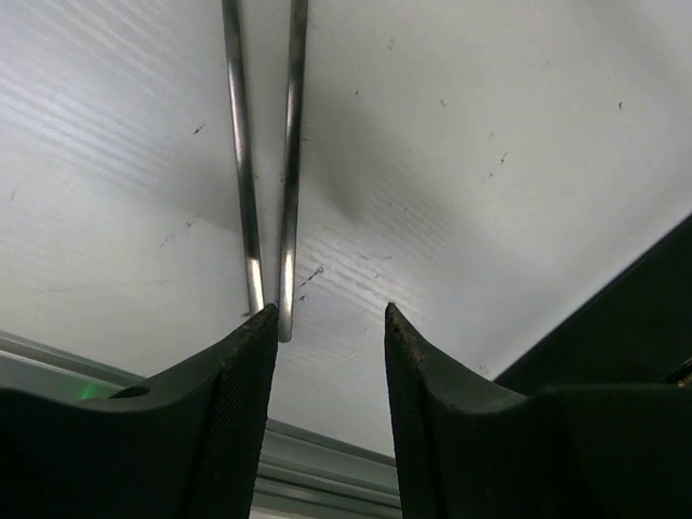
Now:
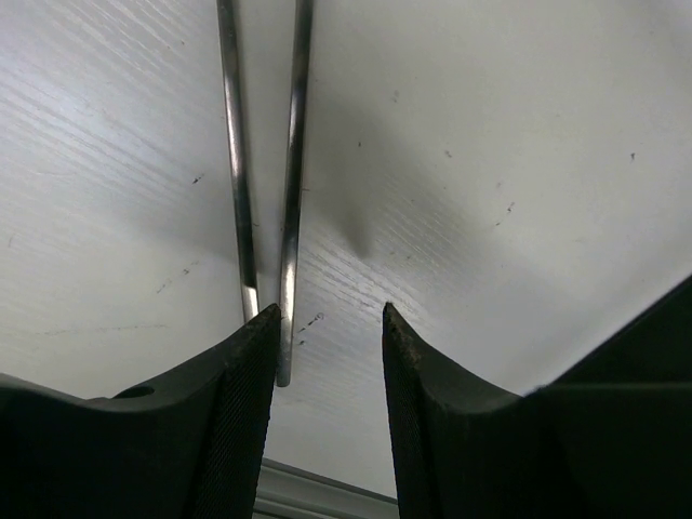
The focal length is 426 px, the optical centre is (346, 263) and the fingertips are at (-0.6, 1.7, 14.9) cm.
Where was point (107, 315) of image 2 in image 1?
[111, 270]
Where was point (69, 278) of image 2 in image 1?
[72, 233]
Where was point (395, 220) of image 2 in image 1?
[388, 190]
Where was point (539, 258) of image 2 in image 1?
[531, 211]
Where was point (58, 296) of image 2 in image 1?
[62, 252]
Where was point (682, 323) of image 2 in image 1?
[667, 273]
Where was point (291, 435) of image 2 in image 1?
[292, 393]
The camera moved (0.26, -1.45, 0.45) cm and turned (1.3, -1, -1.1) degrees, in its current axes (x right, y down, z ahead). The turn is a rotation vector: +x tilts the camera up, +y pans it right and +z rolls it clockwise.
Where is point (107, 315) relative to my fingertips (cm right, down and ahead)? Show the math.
In image 1: (111, 270)
Lens distortion: small
With the camera's turn undone = (111, 270) rotated by (-1.3, 1, 1.1) degrees = (120, 275)
Disparity in y = 275 - 315 = -40 px
Pixels from centre = 275 - 263 = 12 px
Depth = (focal length * move down - pixels from centre * move ahead) / disparity = (426 * (-1.45) - 12 * 0.45) / (-40) = (-617.7 - 5.4) / (-40) = -623.1 / (-40) = 15.6 cm
Right of the camera = (x - centre x) * depth / focal length = (107 - 346) * 15.6 / 426 = -8.8 cm
Down from the camera = (y - centre y) * depth / focal length = (315 - 263) * 15.6 / 426 = 1.9 cm
Offset = (right, down, depth) - fingertips = (-8.8, 1.9, 15.6) - (-0.6, 1.7, 14.9) = (-8.2, 0.2, 0.7) cm
Would the fingertips close on that exact spot? no
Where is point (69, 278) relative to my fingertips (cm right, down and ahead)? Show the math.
In image 1: (72, 233)
Lens distortion: small
With the camera's turn undone = (72, 233) rotated by (-1.3, 1, 1.1) degrees = (83, 238)
Disparity in y = 238 - 278 = -40 px
Pixels from centre = 238 - 263 = -25 px
Depth = (focal length * move down - pixels from centre * move ahead) / disparity = (426 * (-1.45) - (-25) * 0.45) / (-40) = (-617.7 - (-11.25)) / (-40) = -606.45 / (-40) = 15.2 cm
Right of the camera = (x - centre x) * depth / focal length = (69 - 346) * 15.2 / 426 = -9.9 cm
Down from the camera = (y - centre y) * depth / focal length = (278 - 263) * 15.2 / 426 = 0.5 cm
Offset = (right, down, depth) - fingertips = (-9.9, 0.5, 15.2) - (-0.6, 1.7, 14.9) = (-9.3, -1.2, 0.3) cm
Would the fingertips close on that exact spot? no
